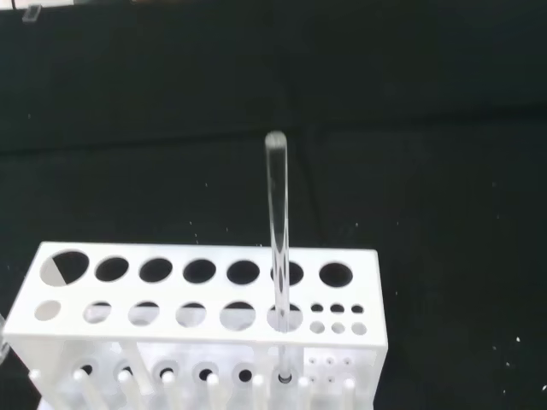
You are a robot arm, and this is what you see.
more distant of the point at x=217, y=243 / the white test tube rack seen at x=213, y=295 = The point at x=217, y=243
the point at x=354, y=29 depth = 71.9 cm
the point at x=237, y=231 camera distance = 47.5 cm
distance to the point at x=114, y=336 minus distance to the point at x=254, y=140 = -25.5 cm
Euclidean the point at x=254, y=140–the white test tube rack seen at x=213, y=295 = 26.9 cm
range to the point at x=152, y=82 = 63.7 cm
